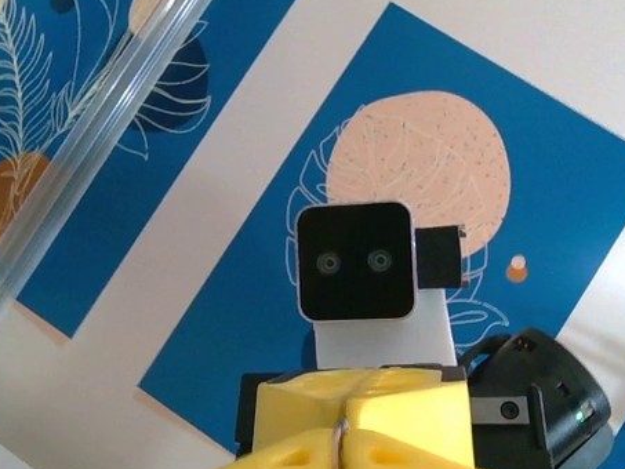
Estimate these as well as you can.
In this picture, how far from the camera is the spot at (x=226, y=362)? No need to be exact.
~28 in
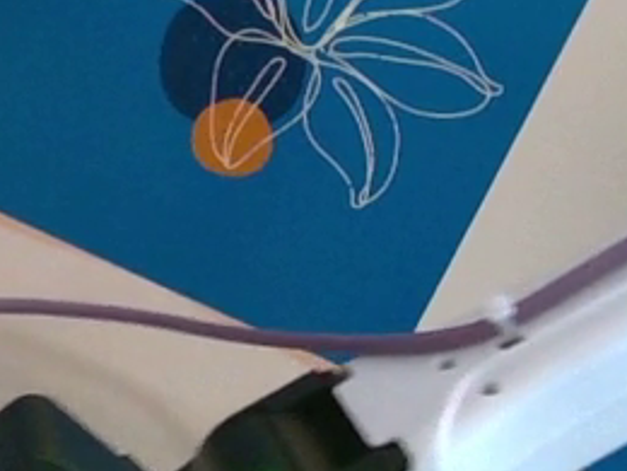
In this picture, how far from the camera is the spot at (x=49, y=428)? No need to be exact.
~11 in
